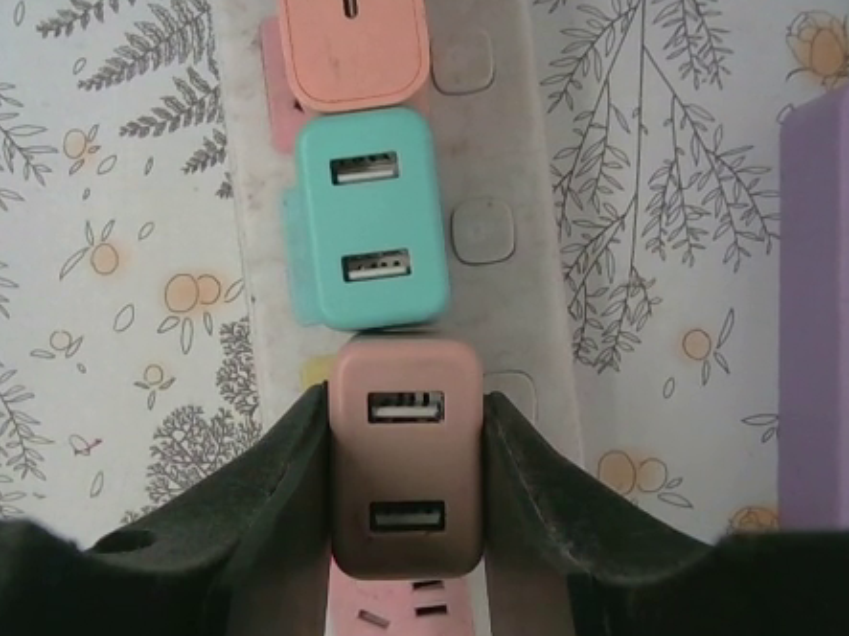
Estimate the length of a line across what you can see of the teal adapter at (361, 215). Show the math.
Physical span ≈ 3.9 cm
Endpoints: (351, 114), (374, 328)
Span in the image = √((374 − 351)² + (328 − 114)²) = 215 px
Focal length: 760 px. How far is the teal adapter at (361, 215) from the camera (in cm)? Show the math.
Distance = focal length × physical span / span in the image = 760 × 3.9 / 215 = 13.8 cm
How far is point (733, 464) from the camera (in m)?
0.213
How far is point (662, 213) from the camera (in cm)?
21.3
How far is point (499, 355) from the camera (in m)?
0.176
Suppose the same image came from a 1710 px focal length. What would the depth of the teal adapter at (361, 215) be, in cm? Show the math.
Distance = focal length × physical span / span in the image = 1710 × 3.9 / 215 = 31.0 cm
